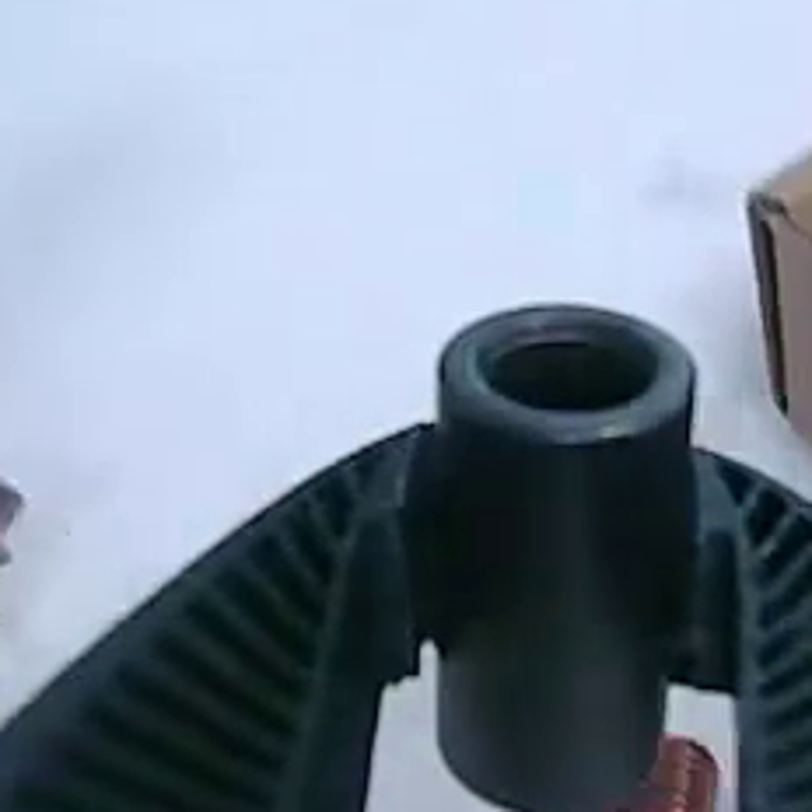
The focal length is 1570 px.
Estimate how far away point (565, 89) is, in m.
0.32
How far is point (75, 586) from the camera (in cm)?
23.8
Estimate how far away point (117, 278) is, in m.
0.29
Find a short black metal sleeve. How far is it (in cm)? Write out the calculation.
Location: (554, 509)
Opposite edges: (418, 561), (694, 561)
Apparent span = 694 - 418 = 276 px
True span ≈ 2.2 cm
Depth = focal length · true span / apparent span = 1570 · 2.2 / 276 = 12.5 cm
